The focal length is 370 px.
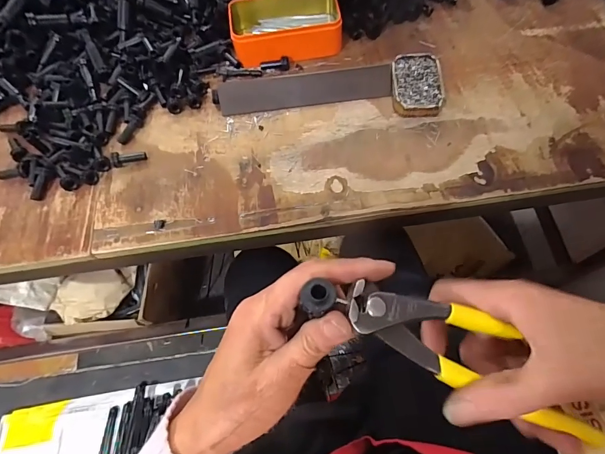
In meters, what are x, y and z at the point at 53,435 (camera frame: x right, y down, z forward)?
(-0.641, 0.539, 1.005)

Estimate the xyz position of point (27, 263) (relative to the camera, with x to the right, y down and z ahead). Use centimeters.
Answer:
(-29.5, 3.9, 42.1)

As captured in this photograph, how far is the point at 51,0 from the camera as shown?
51.5cm

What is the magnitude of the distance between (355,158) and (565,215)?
71.6cm

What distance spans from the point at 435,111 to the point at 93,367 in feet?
3.714

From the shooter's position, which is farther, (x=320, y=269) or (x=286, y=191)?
(x=286, y=191)

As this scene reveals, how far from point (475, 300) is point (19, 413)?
1255 mm

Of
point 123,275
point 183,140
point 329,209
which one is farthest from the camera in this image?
point 123,275

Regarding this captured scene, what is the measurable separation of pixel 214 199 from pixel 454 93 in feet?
1.075

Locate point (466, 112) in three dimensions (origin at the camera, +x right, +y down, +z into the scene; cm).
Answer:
(20.6, -14.4, 45.2)

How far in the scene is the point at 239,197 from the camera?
43.1 cm

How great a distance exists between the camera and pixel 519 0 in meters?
0.509

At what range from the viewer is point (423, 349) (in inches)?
7.87

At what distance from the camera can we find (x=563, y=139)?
420 mm

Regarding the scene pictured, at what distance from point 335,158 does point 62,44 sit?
1.327ft

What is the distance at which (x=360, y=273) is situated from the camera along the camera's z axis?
0.669 feet

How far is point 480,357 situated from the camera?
0.747 ft

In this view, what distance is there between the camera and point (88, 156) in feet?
1.496

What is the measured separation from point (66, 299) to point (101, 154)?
572 mm

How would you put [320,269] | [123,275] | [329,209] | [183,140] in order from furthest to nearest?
[123,275] > [183,140] > [329,209] > [320,269]

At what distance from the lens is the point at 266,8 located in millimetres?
515

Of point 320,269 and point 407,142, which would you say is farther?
point 407,142
